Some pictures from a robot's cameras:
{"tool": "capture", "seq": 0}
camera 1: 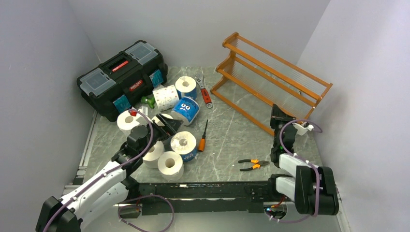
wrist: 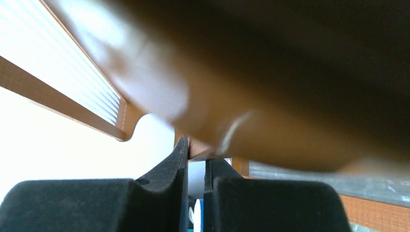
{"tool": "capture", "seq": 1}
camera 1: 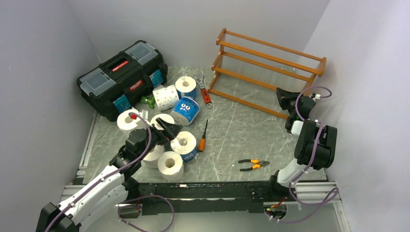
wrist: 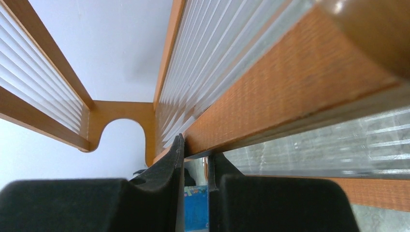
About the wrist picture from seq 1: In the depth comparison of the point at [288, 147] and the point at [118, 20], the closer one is the point at [288, 147].
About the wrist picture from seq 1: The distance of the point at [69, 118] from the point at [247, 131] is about 37 cm.
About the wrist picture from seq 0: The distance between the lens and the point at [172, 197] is 7 cm.
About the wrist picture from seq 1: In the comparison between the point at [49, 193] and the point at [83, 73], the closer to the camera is the point at [49, 193].
